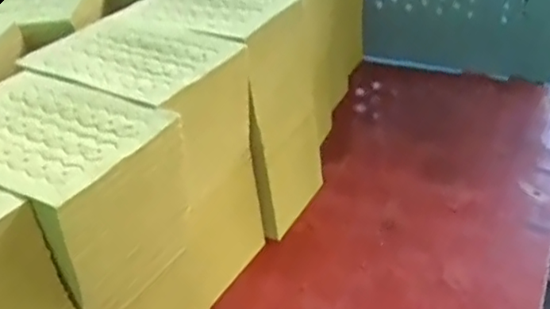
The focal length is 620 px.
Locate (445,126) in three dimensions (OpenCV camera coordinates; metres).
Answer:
(0.227, -0.037, 0.824)

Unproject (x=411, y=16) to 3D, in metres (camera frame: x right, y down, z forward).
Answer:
(0.216, -0.219, 0.988)

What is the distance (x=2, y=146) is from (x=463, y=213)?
46.9 centimetres

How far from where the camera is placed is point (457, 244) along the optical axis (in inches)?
25.19

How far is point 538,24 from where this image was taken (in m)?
0.970

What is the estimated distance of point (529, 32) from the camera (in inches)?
39.38

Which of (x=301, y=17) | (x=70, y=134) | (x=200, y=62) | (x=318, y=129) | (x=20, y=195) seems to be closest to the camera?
(x=20, y=195)

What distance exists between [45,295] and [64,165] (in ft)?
0.281

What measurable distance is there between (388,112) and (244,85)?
1.225 feet

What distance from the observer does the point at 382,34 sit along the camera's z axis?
1037mm

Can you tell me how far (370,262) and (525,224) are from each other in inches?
7.59

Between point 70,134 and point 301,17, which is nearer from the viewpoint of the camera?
point 70,134

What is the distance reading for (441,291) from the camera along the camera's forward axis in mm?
572

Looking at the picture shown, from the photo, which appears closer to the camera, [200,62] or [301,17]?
[200,62]

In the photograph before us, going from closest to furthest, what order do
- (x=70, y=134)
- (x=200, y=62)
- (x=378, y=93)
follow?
(x=70, y=134) → (x=200, y=62) → (x=378, y=93)

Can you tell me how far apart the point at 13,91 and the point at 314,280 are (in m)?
0.320

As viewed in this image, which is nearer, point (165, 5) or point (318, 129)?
point (165, 5)

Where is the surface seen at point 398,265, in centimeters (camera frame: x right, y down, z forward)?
(12.2, 11.0, 61.4)

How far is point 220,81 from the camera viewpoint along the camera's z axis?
0.518 m

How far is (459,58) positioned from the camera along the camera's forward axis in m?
1.136

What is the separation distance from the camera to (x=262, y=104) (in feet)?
1.921

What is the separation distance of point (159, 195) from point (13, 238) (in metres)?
0.114

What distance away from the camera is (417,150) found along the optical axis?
2.499 ft
